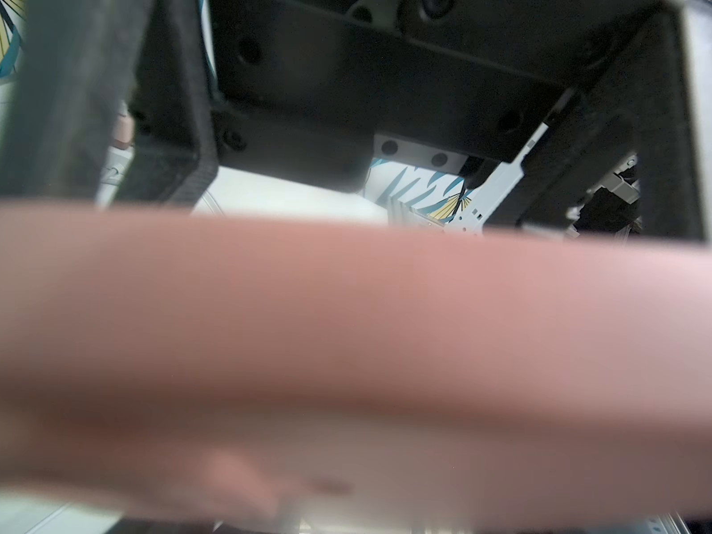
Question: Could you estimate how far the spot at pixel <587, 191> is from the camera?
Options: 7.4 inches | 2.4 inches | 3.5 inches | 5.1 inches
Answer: 3.5 inches

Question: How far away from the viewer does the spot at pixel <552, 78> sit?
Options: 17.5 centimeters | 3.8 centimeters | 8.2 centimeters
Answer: 8.2 centimeters

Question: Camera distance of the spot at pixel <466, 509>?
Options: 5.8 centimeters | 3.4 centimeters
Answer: 5.8 centimeters

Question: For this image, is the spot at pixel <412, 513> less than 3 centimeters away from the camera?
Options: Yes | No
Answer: No

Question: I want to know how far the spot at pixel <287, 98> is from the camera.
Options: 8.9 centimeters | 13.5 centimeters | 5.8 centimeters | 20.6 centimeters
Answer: 8.9 centimeters

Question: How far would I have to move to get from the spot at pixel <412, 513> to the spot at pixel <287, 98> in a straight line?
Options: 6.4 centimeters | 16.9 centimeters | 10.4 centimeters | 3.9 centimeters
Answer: 10.4 centimeters

